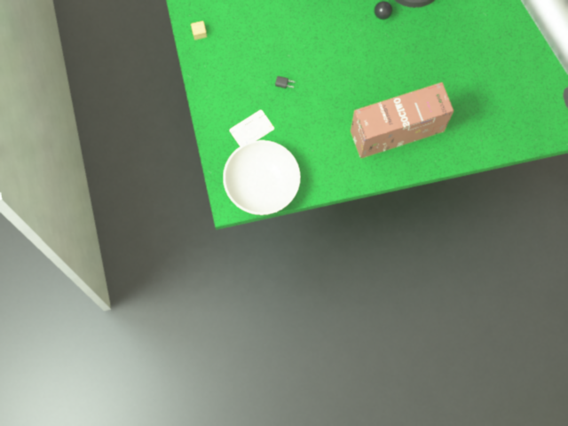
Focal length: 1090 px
### I'm trying to figure out if the spot at (472, 407) or the ball at (382, 10) is closer to the camera. Which?
the ball at (382, 10)

### What distance separates the spot at (516, 183) from the spot at (472, 407) in cm?
64 cm

### Roughly how far is the ball at (382, 10) from the spot at (521, 297) in the actual scene in cm?
97 cm

### I'd like the distance from the camera to the spot at (521, 297). (Unit: cm)
300 cm

### Give me the depth of the card at (251, 129). (Unit: cm)
244 cm

### Estimate depth: the block at (199, 30). (Unit: cm)
246 cm

### how much behind the bowl at (261, 177) is the spot at (516, 183)
(Unit: cm)
67 cm

